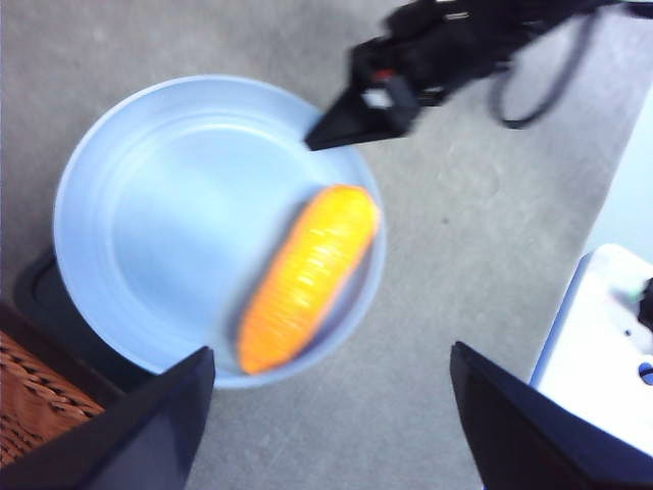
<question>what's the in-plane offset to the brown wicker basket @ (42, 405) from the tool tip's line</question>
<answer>0.176 m to the left, 0.116 m down</answer>
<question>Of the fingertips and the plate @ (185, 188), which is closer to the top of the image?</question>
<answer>the plate @ (185, 188)</answer>
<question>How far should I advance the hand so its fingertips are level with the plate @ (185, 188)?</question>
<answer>0.239 m</answer>
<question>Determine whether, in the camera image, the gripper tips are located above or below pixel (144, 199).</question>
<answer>below</answer>
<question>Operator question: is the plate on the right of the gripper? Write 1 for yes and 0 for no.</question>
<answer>0</answer>
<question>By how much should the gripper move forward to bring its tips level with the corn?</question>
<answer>0.208 m</answer>
